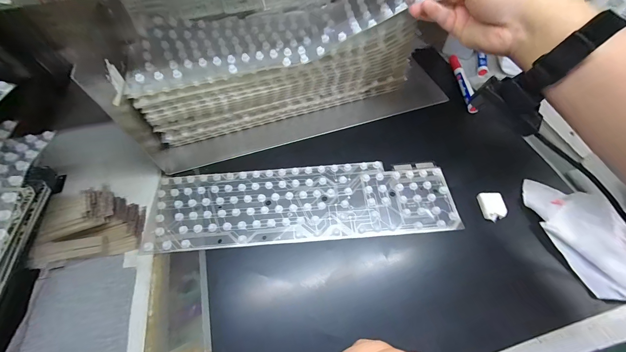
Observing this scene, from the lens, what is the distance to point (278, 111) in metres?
0.428

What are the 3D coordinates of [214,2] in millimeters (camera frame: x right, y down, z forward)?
(-144, -253, 386)

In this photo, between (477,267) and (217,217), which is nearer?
(477,267)

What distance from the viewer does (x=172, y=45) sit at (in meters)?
0.372

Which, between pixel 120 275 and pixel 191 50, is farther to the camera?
pixel 191 50

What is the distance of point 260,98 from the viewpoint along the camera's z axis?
0.393 m

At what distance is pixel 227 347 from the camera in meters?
0.274

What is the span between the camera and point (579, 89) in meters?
0.240

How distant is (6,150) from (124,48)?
18.2 cm

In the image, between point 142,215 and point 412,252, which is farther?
point 142,215

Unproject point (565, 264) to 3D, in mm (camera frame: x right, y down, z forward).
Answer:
(291, 102, 305)

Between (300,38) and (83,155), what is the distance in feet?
1.309

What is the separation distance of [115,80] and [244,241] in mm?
253

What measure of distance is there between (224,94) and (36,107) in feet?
1.390

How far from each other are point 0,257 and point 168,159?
0.680ft

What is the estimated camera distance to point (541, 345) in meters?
0.264

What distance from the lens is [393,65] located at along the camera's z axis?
43.0 cm

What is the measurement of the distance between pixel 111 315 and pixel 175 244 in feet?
0.307

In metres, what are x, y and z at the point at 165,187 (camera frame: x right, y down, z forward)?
(-0.214, 0.017, 0.383)

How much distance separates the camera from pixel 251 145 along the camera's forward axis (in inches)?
26.95

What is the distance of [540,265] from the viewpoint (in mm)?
307
